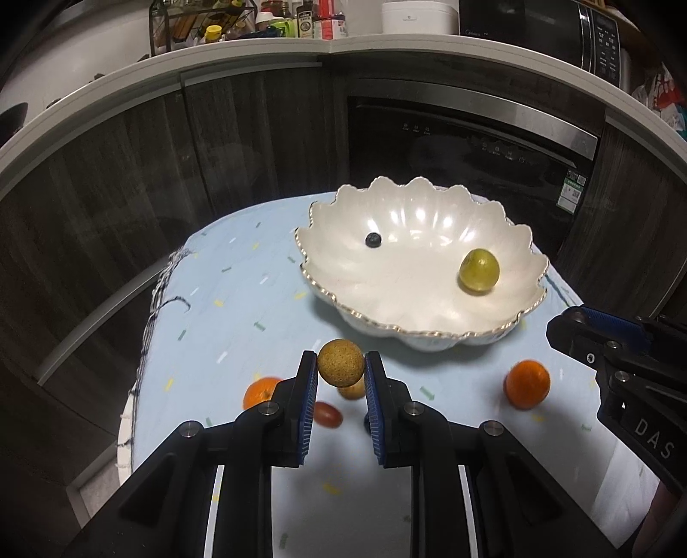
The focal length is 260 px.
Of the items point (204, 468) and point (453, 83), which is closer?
point (204, 468)

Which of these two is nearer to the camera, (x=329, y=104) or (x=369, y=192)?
(x=369, y=192)

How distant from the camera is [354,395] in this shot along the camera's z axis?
0.204 metres

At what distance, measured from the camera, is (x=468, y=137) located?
0.433 m

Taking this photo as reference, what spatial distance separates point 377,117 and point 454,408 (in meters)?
0.628

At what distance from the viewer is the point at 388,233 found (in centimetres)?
36.4

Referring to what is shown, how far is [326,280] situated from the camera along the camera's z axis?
26.6 cm

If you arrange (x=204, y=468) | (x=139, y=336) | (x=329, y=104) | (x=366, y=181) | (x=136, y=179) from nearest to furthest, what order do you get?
1. (x=204, y=468)
2. (x=136, y=179)
3. (x=139, y=336)
4. (x=329, y=104)
5. (x=366, y=181)

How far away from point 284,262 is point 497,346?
278 millimetres

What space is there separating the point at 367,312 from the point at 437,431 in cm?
20.0

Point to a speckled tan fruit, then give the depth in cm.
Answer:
(341, 363), 10.9 cm

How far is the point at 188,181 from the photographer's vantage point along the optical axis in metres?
0.419

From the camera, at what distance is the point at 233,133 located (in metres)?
0.437

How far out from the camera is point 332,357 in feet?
0.364

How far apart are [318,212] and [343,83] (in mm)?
487

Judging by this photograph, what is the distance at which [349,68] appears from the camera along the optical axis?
1.582ft

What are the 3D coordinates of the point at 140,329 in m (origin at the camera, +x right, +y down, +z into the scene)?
(-0.442, 0.083, 0.457)

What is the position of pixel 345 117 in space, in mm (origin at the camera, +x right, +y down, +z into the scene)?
(15, -467, 595)
